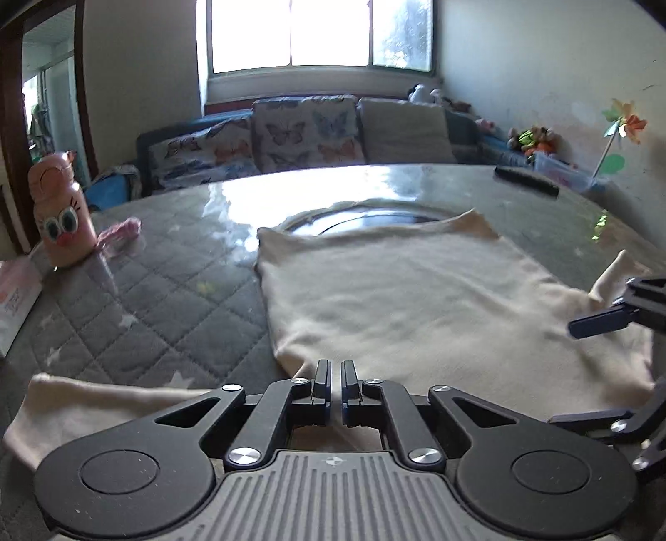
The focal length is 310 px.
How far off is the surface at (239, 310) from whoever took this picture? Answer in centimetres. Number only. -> 24.3
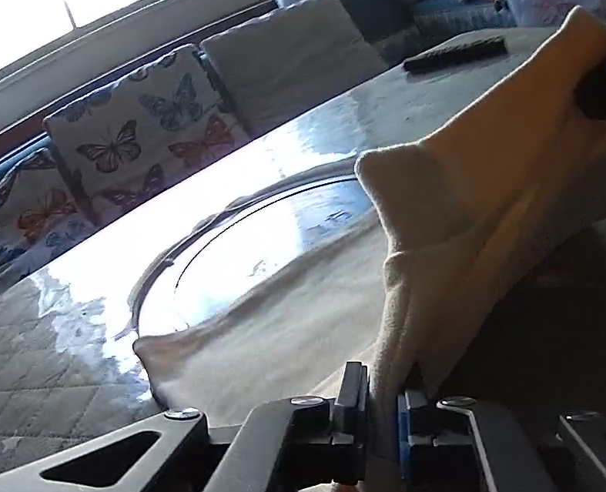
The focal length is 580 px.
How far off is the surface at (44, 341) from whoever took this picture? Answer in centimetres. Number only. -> 51.2
